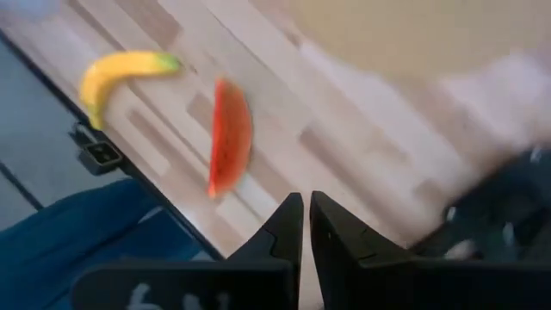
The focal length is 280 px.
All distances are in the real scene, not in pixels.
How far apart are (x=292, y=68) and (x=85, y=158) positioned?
1.135 ft

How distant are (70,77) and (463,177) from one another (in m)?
0.629

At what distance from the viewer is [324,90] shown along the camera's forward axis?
1.212ft

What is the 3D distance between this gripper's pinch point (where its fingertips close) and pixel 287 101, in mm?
292

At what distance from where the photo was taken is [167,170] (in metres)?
0.463

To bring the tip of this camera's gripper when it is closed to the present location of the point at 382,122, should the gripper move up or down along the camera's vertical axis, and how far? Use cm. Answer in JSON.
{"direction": "up", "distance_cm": 6.2}

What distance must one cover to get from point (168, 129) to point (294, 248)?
42.5 cm

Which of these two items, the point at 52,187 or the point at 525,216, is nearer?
the point at 525,216

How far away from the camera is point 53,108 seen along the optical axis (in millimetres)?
1629

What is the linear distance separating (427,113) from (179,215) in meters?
0.410

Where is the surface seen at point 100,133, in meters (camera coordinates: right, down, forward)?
(-0.303, -0.039, 0.474)

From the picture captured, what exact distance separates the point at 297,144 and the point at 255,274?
36.4 cm

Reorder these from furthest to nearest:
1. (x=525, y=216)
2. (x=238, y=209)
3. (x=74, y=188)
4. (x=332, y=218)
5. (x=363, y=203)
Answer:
(x=74, y=188), (x=238, y=209), (x=363, y=203), (x=525, y=216), (x=332, y=218)

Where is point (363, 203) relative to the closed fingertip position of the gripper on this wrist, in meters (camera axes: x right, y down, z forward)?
(0.113, 0.048, 0.281)

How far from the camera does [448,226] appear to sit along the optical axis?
35.6 cm

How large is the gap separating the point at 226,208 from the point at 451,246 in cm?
32.1

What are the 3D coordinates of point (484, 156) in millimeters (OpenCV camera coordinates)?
(256, 0, 337)

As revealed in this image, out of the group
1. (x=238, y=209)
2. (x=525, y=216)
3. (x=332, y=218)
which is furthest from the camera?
(x=238, y=209)

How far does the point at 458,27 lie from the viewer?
313 millimetres

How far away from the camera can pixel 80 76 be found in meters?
0.468

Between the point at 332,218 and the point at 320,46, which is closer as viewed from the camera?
the point at 332,218

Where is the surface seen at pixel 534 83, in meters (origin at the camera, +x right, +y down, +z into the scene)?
(0.290, -0.081, 0.307)

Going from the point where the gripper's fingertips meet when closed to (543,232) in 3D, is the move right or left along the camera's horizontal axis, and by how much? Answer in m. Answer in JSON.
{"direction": "right", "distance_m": 0.240}

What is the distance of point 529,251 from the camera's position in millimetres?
273

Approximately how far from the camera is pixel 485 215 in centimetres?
32.9

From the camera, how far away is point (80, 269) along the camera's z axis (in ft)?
1.102

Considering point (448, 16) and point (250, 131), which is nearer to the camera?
point (448, 16)
